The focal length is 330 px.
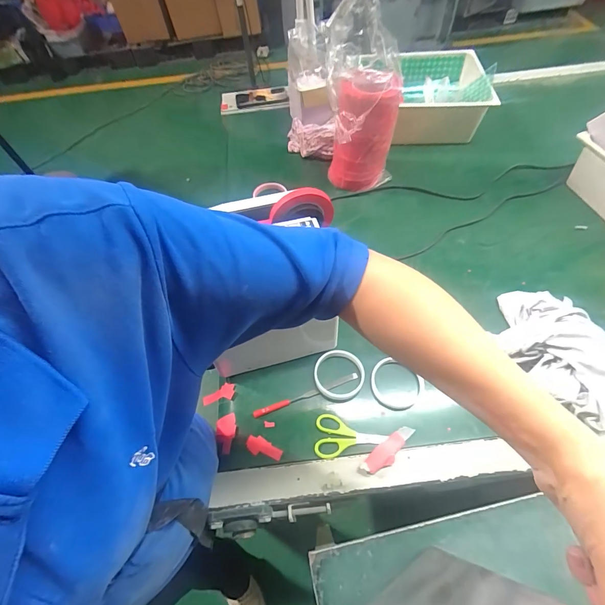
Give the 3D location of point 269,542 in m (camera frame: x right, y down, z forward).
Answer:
(-0.107, 0.767, 1.068)

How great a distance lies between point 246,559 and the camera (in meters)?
1.024

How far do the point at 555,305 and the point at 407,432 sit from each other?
346 millimetres

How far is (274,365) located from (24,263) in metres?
0.453

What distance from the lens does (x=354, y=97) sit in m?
0.654

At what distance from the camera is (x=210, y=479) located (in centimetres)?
45.8

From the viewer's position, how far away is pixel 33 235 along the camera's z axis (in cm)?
16.4

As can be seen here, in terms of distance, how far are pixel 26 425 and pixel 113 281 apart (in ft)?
0.268

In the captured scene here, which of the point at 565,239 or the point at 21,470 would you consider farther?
the point at 565,239

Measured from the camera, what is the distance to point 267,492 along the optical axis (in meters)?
0.480

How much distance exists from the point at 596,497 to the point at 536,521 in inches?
14.54

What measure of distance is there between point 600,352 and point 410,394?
10.98 inches

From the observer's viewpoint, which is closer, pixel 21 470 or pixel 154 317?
pixel 21 470

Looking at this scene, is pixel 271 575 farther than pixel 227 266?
Yes

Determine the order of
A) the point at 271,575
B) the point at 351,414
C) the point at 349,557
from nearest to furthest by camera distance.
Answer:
1. the point at 349,557
2. the point at 351,414
3. the point at 271,575

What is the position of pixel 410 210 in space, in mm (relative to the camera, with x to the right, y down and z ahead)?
(252, -216, 782)

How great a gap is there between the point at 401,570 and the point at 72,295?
1.620 feet

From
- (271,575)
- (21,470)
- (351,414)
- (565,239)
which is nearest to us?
(21,470)

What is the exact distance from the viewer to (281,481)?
48.6 centimetres

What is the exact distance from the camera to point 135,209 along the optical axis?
19.1 cm

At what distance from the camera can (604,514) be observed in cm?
16.9

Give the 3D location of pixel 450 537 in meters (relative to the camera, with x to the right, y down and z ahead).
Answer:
(0.202, 0.320, 0.455)

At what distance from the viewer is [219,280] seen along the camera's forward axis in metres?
0.226
